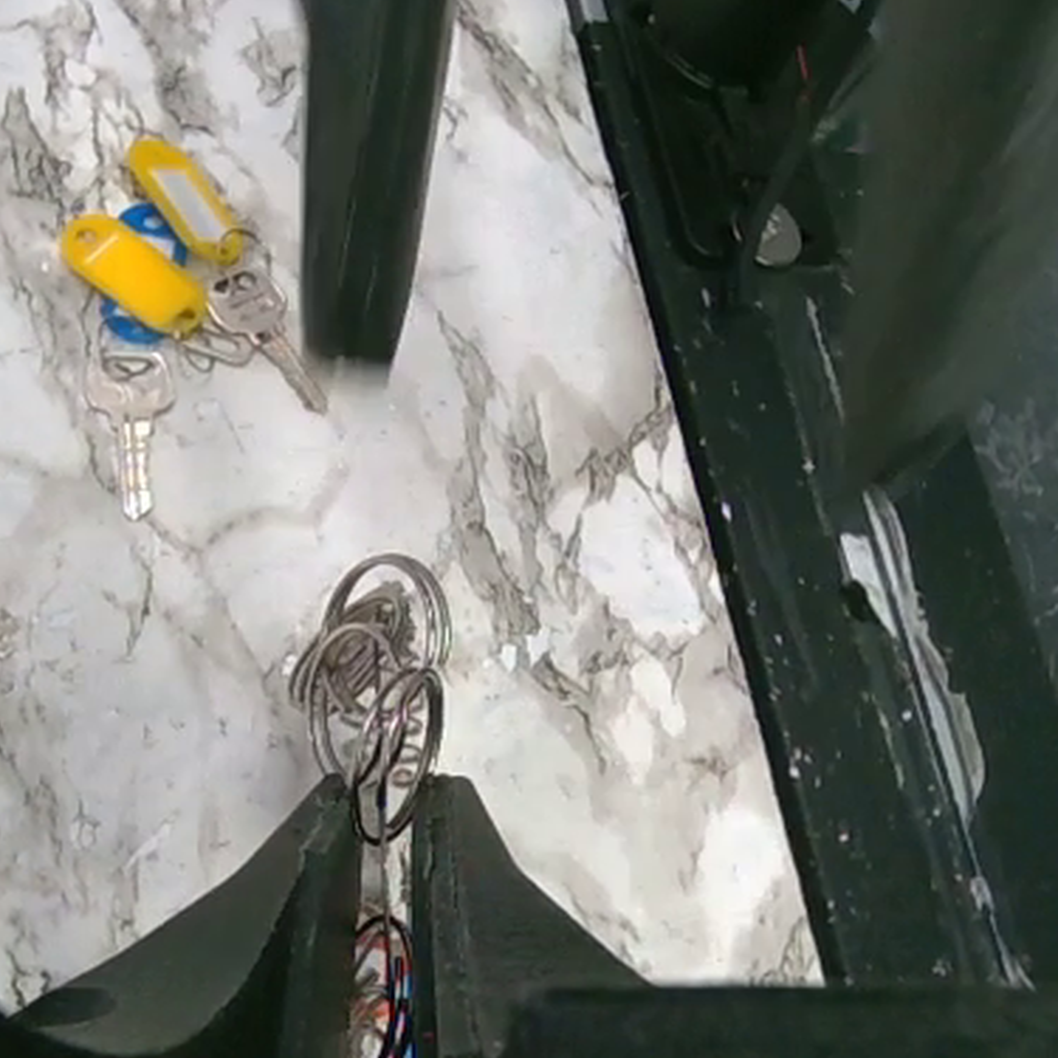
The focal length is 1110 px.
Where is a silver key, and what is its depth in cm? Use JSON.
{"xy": [249, 308], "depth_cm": 34.2}
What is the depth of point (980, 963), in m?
0.367
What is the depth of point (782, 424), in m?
0.404
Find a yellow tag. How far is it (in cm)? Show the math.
Position in the image: (167, 176)
Opposite edges: (140, 138), (234, 261)
Size in the image = √((234 − 140)² + (261 − 138)²) = 155 px
Real size ≈ 5.0 cm
Depth = focal length × real size ÷ size in the image = 1110 × 5.0 ÷ 155 = 35.8 cm
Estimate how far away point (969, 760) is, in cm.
38.9
